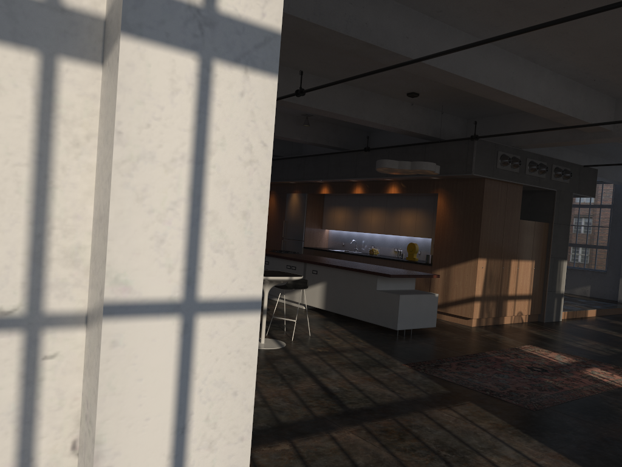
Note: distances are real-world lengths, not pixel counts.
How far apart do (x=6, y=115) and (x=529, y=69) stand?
6983mm

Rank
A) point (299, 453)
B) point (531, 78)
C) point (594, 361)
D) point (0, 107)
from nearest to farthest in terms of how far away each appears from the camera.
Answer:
point (0, 107) < point (299, 453) < point (531, 78) < point (594, 361)

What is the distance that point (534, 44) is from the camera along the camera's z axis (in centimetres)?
638

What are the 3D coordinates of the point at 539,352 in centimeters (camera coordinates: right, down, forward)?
(302, 157, 789)

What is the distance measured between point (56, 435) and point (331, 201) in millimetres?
12953

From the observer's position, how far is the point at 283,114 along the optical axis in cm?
1151

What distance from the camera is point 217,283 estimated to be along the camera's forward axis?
1.36m

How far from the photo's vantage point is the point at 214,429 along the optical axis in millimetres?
1383

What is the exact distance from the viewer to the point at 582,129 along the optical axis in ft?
28.1

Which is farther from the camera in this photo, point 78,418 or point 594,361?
point 594,361

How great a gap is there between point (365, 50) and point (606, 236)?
47.0ft

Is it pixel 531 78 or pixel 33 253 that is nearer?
pixel 33 253

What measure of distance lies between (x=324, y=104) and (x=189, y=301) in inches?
301

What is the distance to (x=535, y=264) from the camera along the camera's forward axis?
10.9 meters

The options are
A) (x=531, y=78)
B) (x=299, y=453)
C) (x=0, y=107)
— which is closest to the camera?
(x=0, y=107)

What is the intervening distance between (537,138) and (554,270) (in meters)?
3.08

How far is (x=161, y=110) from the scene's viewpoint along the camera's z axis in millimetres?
1237

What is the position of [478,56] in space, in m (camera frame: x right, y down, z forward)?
(1.70, -2.22, 6.35)

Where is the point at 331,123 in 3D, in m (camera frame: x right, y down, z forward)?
(-0.05, -2.77, 12.21)

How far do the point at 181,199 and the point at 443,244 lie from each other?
9.42m

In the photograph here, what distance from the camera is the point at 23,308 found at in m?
1.22

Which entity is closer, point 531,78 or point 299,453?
point 299,453

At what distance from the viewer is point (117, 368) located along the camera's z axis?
4.01 feet
